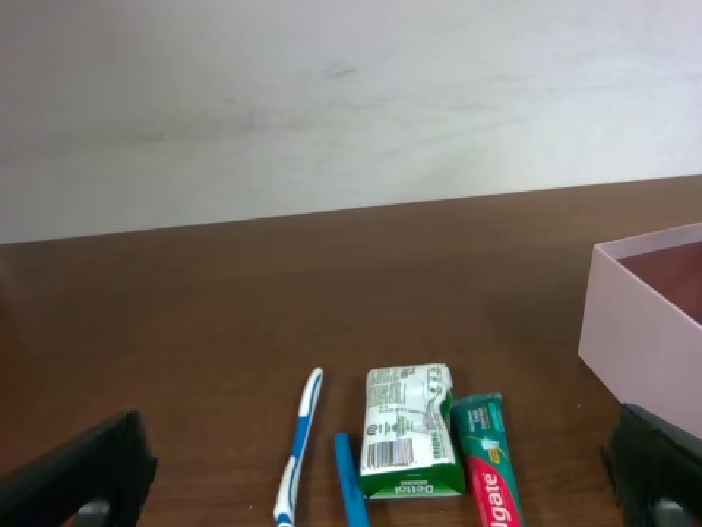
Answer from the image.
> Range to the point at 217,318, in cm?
~44.8 cm
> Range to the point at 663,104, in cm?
~54.1 cm
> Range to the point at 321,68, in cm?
~54.2 cm
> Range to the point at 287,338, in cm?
~40.7 cm
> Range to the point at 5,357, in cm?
~43.9 cm
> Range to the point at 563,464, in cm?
~26.5 cm
